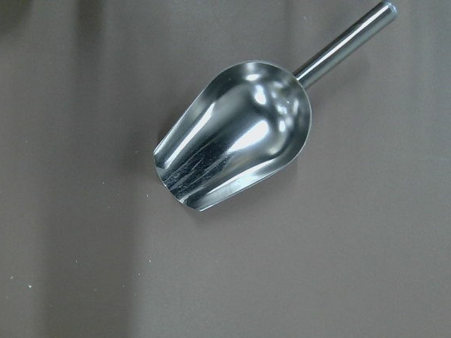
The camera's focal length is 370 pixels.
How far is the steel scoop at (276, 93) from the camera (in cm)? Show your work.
Real size ≈ 7.9 cm
Edge pixels: (245, 62), (310, 127)
Size in the image = √((310 − 245)² + (127 − 62)²) = 92 px
Distance = focal length × real size ÷ size in the image = 370 × 7.9 ÷ 92 = 31.8 cm
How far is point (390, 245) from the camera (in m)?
0.35
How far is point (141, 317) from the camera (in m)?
0.35
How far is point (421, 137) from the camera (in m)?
0.35
